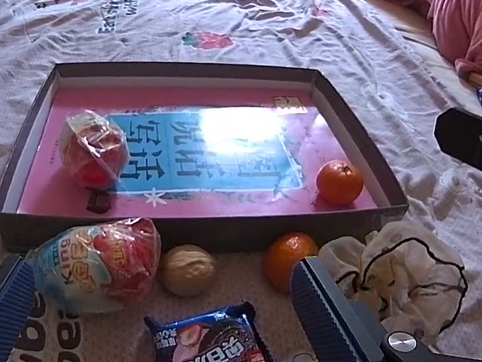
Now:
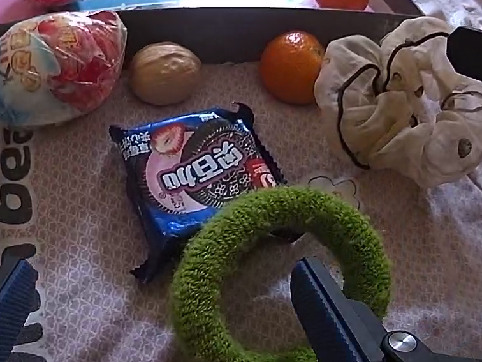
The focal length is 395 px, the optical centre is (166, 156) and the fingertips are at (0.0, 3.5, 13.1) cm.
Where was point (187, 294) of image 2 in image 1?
out of view
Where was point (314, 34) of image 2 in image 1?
[311, 235]
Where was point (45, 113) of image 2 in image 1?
[96, 305]
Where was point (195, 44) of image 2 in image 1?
[213, 243]
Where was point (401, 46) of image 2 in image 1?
[378, 256]
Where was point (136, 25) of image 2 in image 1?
[167, 228]
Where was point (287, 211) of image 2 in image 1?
out of view
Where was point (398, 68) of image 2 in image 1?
[373, 272]
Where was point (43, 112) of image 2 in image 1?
[94, 304]
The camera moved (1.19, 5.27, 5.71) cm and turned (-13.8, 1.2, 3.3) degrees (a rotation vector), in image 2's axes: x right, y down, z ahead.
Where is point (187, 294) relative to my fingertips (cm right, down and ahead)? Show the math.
In image 1: out of view, so can't triangulate
Depth ≈ 11.2 cm
Right of the camera ≈ 0.6 cm
Down from the camera ≈ 4.1 cm
From the fingertips = (right, down, depth) − fingertips = (0.6, 4.1, 11.2) − (0.0, 3.5, 13.1) = (0.6, 0.6, -1.9) cm
If I closed now, would that point be between the fingertips? yes
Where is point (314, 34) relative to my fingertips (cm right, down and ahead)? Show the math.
In image 1: (311, 235)
Lens distortion: too large to triangulate
Depth ≈ 20.6 cm
Right of the camera ≈ 8.4 cm
Down from the camera ≈ -7.0 cm
From the fingertips = (right, down, depth) − fingertips = (8.4, -7.0, 20.6) − (0.0, 3.5, 13.1) = (8.4, -10.5, 7.5) cm
If I closed now, would that point be between the fingertips? no
